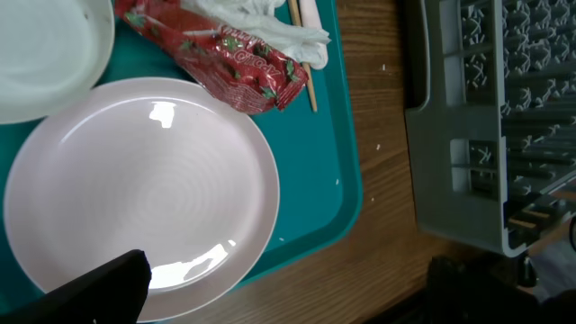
Measured along the approach axis, the fingertips are short of the white bowl seen at (57, 31) by 13.9 cm.
In the comparison of the white napkin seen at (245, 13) and the red snack wrapper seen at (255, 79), the gripper's nearest is the red snack wrapper.
Getting the TCP in line with the white bowl seen at (57, 31) takes 15.3 cm to the left and 6.6 cm up.
